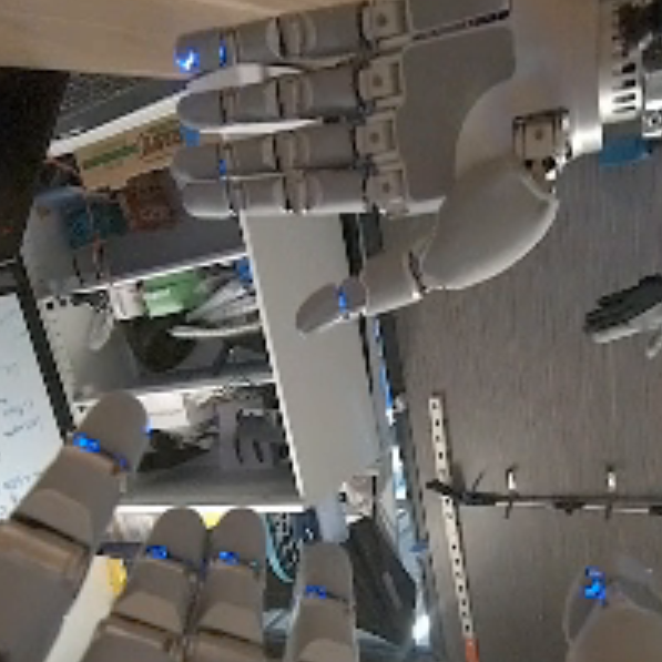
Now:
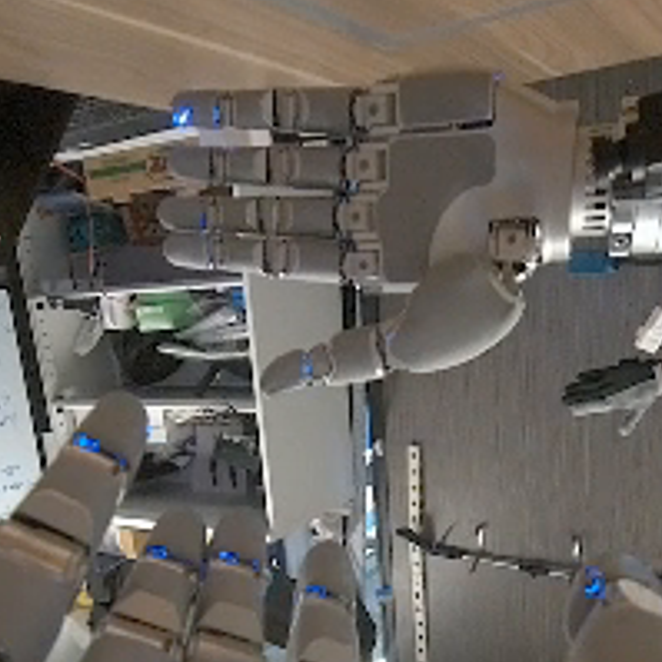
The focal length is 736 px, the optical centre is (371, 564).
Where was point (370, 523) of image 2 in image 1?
[399, 483]
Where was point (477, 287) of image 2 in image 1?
[508, 189]
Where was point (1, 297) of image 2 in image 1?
[12, 302]
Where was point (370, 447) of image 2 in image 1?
[391, 404]
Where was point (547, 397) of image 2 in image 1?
[567, 328]
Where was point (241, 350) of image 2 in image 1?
[252, 323]
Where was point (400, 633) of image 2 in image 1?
[440, 587]
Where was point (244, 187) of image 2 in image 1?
[257, 126]
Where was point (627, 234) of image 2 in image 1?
[660, 111]
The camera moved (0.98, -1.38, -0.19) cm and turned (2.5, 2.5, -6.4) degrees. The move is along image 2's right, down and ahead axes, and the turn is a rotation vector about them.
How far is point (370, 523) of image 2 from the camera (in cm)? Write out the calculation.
In image 1: (399, 483)
Lens distortion: small, but non-square pixels can throw off triangulation
Depth by eye ~ 222.8 cm
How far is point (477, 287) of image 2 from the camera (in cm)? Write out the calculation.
In image 1: (508, 189)
Lens distortion: small, but non-square pixels can throw off triangulation
Depth by eye ~ 34.2 cm
